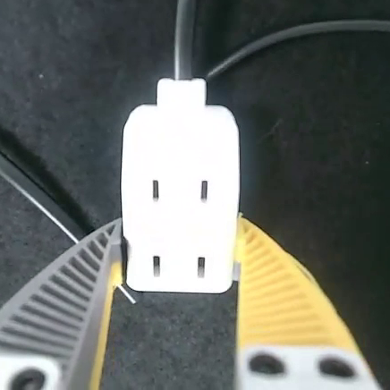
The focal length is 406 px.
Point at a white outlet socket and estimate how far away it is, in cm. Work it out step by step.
Position in the image: (181, 199)
Edge pixels: (179, 80), (179, 292)
Apparent size = 292 - 80 = 212 px
Actual size ≈ 5.4 cm
Depth = focal length · actual size / apparent size = 406 · 5.4 / 212 = 10.3 cm
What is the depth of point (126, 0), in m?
0.11
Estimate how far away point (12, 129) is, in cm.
11.9
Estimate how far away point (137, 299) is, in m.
0.13
